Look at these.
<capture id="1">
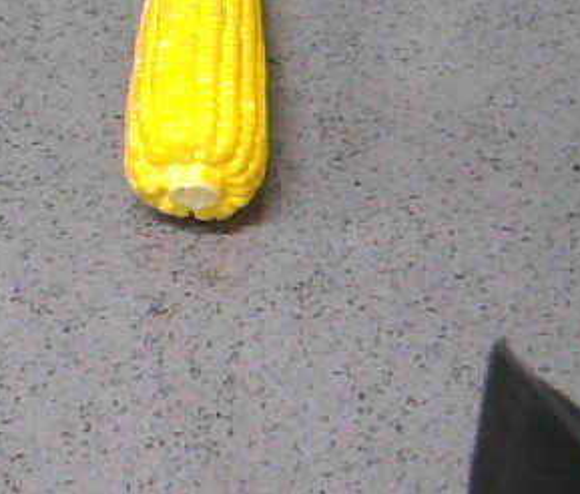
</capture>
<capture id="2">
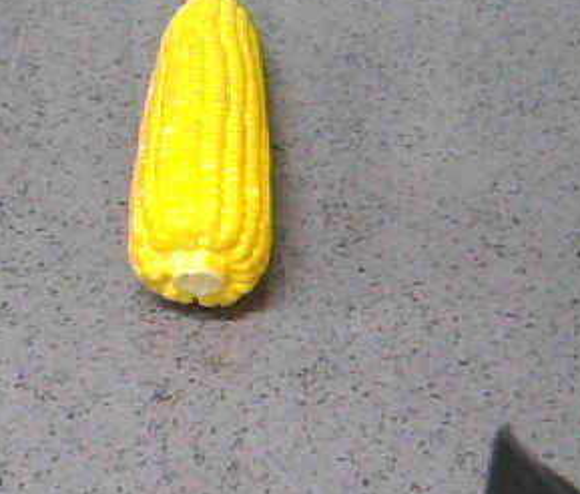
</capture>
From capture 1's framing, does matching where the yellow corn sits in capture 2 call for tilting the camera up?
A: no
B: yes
B
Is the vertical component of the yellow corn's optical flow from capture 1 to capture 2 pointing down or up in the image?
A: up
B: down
B
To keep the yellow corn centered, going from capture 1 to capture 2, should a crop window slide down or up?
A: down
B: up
A
